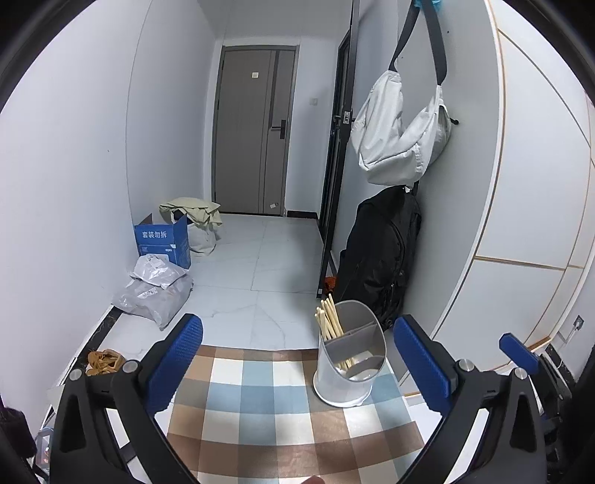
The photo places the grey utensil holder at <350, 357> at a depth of 35 centimetres.
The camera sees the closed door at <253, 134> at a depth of 221 centimetres.
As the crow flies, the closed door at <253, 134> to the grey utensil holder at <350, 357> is 243 centimetres.
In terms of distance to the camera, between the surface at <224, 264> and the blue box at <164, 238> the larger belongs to the surface at <224, 264>.
